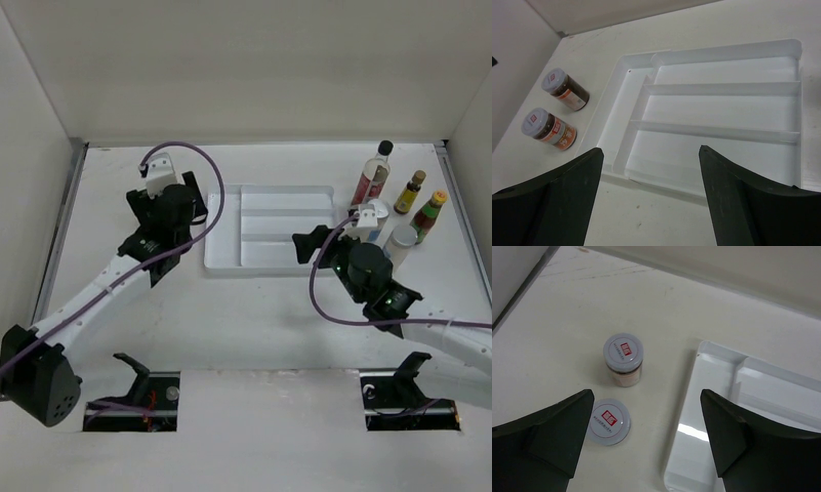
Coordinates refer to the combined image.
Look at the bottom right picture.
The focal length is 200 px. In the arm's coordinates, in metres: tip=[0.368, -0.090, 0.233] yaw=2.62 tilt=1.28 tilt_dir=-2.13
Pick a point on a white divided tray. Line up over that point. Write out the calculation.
White divided tray: at (698, 415)
Going straight down, the gripper lands at: (635, 430)
Error right in the image ≈ 0.116 m
Error up in the image ≈ 0.026 m
Image right, in the arm's axes = (cos(yaw), sin(yaw)) = (cos(2.62), sin(2.62)) = (-0.867, 0.498)
Image up, in the arm's axes = (-sin(yaw), cos(yaw)) = (-0.498, -0.867)
Move = error right × image right + error up × image up = 0.116 × (-0.867, 0.498) + 0.026 × (-0.498, -0.867) = (-0.114, 0.035) m
Target = tip + move = (0.368, -0.090) + (-0.114, 0.035) = (0.254, -0.055) m
Length of the move = √((-0.114)² + 0.035²) = 0.119 m
Lined up to begin with (within 0.02 m)? 0.119 ≥ 0.02, so no
